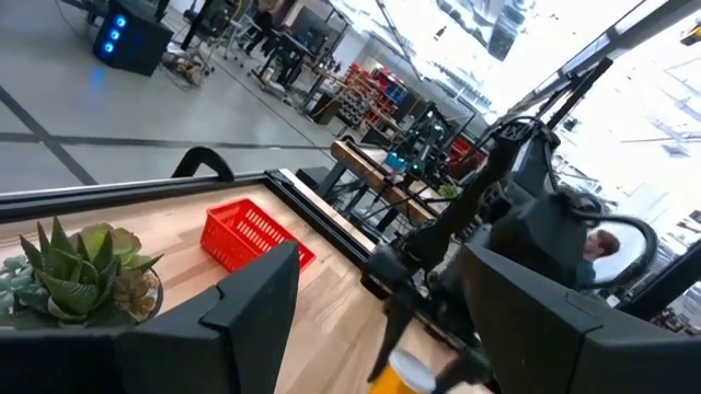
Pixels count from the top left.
From this vantage point, how far off is the spot at pixel (82, 78)? Answer in centimeters. A rough figure will do. Spell it out.
=> Two hundred fifty-two centimetres
From the camera's point of view, is the spot at pixel (59, 105) more than 400 centimetres away? True or false?
=> False
Measure how far the spot at pixel (82, 78) and the spot at pixel (648, 118) are from each other. Answer in centimeters. A rough figure will do. Spell it out.
=> Five hundred eighteen centimetres
Estimate depth: the spot at pixel (134, 47). Answer in centimeters. A rough figure will do. Spell it out.
=> Three hundred one centimetres
